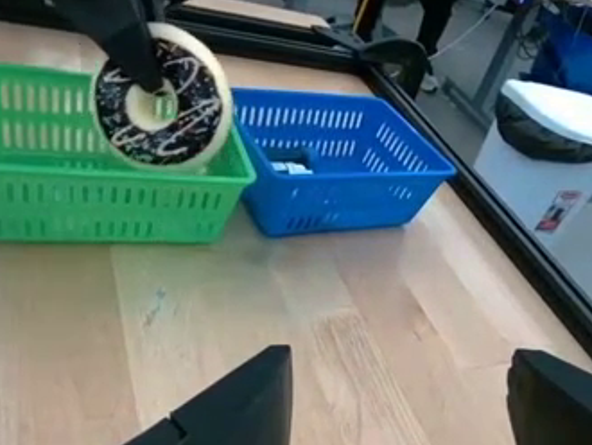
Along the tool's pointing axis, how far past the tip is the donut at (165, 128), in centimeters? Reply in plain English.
Depth-wise, along the approach, the donut at (165, 128) lies in front of the fingers by 24.1 cm.
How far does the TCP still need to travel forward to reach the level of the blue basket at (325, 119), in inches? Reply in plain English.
The axial distance from the jaws to the blue basket at (325, 119) is 15.1 in.
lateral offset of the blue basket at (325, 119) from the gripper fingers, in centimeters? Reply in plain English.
For the fingers to line up with the blue basket at (325, 119), the hand should shift 2.5 cm to the left.
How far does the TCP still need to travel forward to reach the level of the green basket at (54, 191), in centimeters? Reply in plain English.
In the gripper's forward direction, the gap from the tips to the green basket at (54, 191) measures 19.0 cm.
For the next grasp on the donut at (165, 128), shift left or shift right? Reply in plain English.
In this image, the donut at (165, 128) sits on the gripper's left.
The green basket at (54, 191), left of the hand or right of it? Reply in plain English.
To reach the green basket at (54, 191), the hand has to go left.
